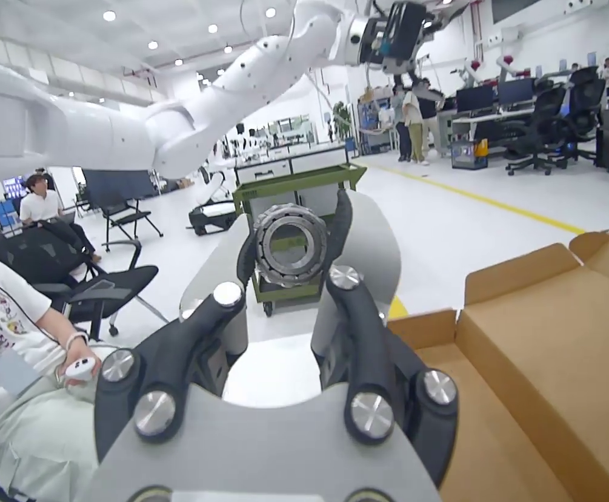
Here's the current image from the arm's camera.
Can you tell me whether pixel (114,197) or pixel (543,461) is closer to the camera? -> Pixel (543,461).
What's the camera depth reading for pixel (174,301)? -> Approx. 2.11 m.
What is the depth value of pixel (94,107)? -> Approx. 0.34 m.
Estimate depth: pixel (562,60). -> Approx. 4.40 m.
